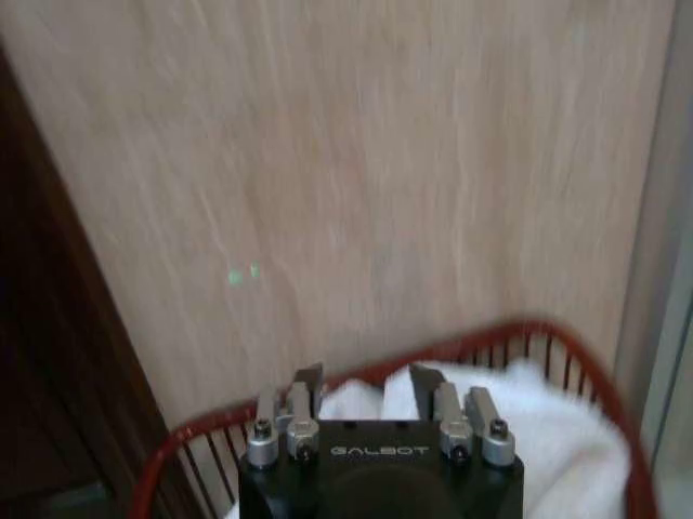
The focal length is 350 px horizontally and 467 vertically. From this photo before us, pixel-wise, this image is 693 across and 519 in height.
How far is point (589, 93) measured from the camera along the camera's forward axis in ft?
1.00

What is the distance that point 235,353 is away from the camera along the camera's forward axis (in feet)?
1.19

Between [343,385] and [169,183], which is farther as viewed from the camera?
[343,385]

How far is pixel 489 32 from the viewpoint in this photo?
284mm

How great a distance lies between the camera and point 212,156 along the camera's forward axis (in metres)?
0.30

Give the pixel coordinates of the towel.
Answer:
(540, 431)

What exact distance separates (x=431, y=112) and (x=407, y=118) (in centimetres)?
2.1

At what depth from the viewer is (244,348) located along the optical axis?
1.184 ft

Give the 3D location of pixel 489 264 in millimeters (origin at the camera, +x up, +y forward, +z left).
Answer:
(1, 353, -140)

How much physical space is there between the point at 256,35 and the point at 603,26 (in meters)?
0.28

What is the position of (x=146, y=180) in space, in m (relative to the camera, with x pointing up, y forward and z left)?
(0.055, 0.300, 0.176)

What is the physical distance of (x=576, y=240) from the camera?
35.1 cm

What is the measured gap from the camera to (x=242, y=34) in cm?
27.1

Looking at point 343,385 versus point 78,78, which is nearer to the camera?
point 78,78

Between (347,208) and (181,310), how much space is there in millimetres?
179

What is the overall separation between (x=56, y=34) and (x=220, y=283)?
188mm

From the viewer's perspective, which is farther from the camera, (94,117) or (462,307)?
(462,307)

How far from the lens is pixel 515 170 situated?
1.061 feet
